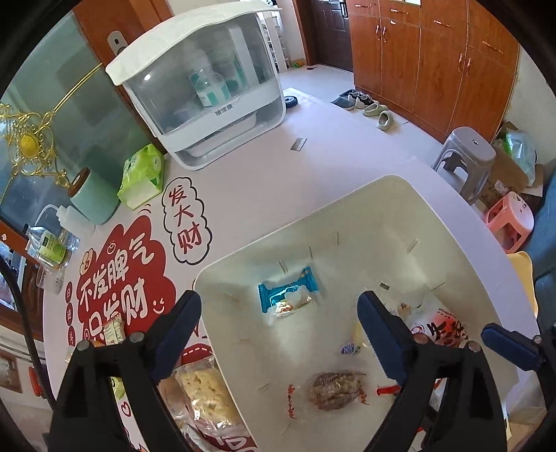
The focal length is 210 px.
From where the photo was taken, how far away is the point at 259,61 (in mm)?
277

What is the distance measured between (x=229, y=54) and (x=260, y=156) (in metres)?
0.20

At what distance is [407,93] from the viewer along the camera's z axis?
1127mm

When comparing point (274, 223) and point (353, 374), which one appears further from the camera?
point (274, 223)

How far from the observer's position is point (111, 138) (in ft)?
1.24

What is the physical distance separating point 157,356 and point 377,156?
37.6cm

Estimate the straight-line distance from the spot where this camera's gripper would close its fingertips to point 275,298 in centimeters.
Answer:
10.1

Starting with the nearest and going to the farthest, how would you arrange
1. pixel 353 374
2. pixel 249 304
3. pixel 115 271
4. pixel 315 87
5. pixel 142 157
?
pixel 353 374 → pixel 249 304 → pixel 115 271 → pixel 142 157 → pixel 315 87

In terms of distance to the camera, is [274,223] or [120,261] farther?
[120,261]

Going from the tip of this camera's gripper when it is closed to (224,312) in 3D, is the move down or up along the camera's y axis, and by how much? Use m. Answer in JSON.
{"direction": "down", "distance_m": 0.042}

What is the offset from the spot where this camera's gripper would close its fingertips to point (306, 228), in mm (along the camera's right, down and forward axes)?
(29, -41, 74)

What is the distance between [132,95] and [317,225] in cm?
32.6

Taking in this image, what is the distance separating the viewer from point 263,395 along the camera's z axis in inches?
6.56

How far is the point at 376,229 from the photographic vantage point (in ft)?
0.83

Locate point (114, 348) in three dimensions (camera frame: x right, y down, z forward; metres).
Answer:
(-0.063, 0.044, 0.056)

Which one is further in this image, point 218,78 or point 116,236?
point 116,236

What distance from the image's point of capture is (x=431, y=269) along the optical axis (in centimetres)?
19.5

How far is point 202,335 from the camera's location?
0.803 ft

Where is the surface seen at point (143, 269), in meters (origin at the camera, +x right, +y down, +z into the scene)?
(-0.230, 0.059, 0.315)

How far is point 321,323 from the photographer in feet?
0.72

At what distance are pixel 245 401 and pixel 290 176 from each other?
12.07 inches

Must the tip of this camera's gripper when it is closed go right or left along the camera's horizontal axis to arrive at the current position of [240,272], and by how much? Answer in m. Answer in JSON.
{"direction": "left", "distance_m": 0.037}

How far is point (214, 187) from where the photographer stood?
1.182 feet

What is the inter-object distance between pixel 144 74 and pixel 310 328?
41.3 cm

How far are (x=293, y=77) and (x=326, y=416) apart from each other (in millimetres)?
2810

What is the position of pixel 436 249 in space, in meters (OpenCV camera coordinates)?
(0.164, 0.014, 0.175)

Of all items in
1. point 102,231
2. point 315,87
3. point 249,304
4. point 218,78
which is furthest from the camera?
point 315,87
